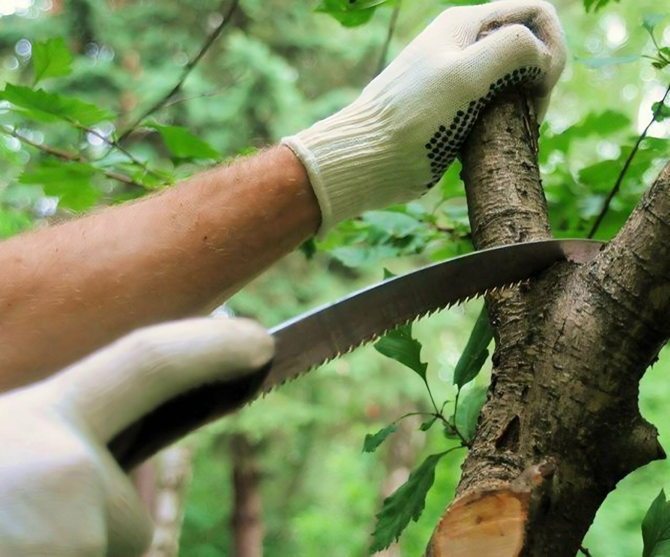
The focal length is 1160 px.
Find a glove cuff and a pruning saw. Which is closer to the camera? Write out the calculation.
Glove cuff: at (347, 162), depth ~ 96.7 cm
Pruning saw: at (347, 333), depth ~ 73.4 cm
Compare the depths: 73.4 < 96.7
Closer to the camera: pruning saw
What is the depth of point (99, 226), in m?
0.957
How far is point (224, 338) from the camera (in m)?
0.571
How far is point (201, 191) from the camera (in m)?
0.958
